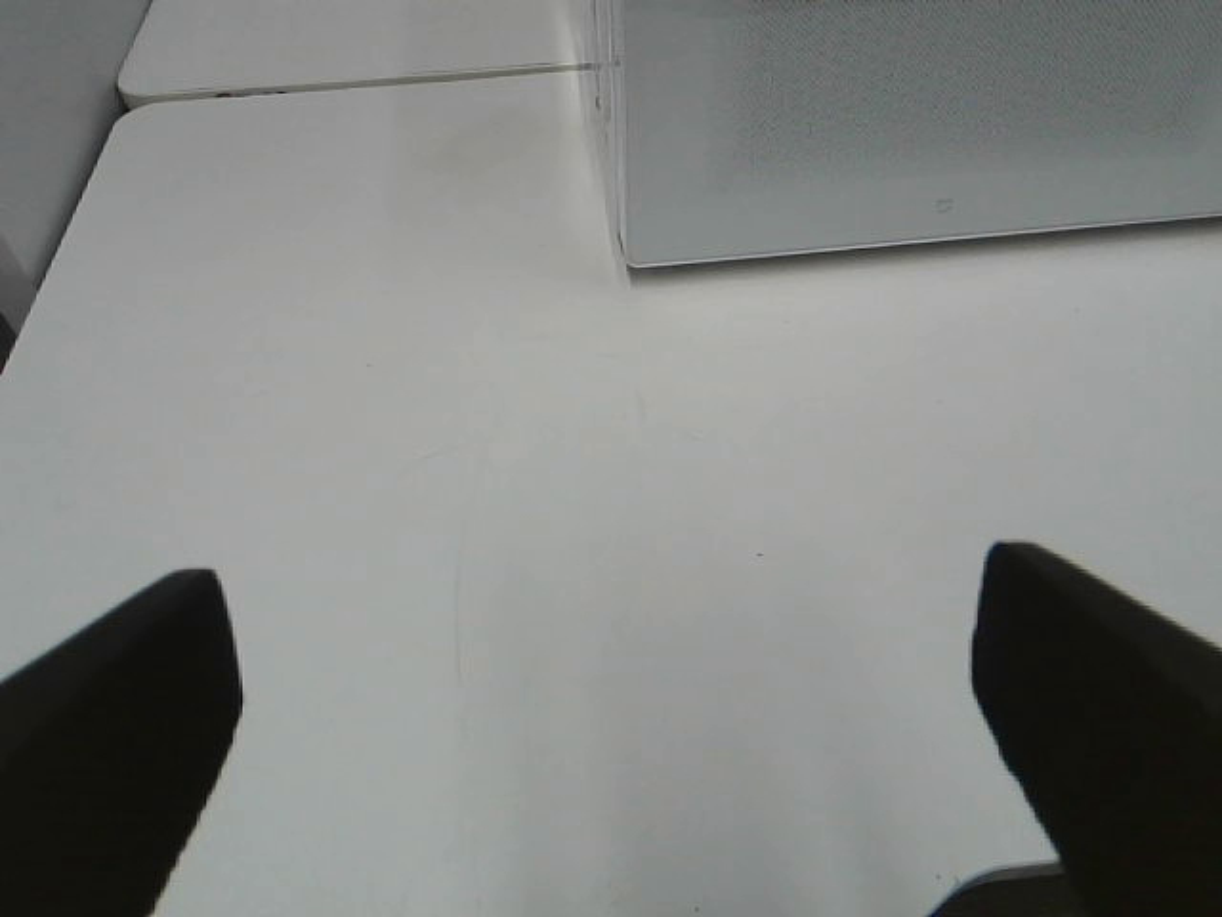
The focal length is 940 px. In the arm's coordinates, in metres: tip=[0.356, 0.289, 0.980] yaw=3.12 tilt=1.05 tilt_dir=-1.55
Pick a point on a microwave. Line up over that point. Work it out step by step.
Microwave: pixel (919, 125)
Spot straight below the gripper: below the picture
Error right in the picture ≈ 0.151 m
Error up in the picture ≈ 0.363 m
Picture right, in the arm's axes = (cos(yaw), sin(yaw)) = (cos(3.12), sin(3.12)) = (-1.000, 0.022)
Picture up, in the arm's axes = (-sin(yaw), cos(yaw)) = (-0.022, -1.000)
Move = error right * picture right + error up * picture up = 0.151 * (-1.000, 0.022) + 0.363 * (-0.022, -1.000) = (-0.159, -0.360) m
Target = tip + move = (0.356, 0.289) + (-0.159, -0.360) = (0.197, -0.071) m
Length of the move = sqrt((-0.159)^2 + (-0.360)^2) = 0.394 m
Lined up already (within 0.02 m)? 0.394 >= 0.02, so no
